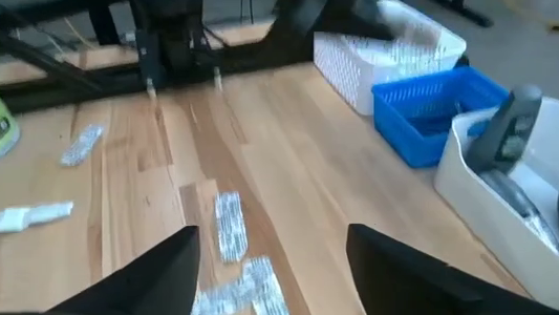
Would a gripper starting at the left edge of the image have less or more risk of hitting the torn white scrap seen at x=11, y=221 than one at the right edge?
more
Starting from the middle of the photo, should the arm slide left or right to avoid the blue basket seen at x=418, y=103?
left
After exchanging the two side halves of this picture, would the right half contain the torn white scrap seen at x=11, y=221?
yes
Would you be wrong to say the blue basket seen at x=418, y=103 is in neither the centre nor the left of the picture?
no
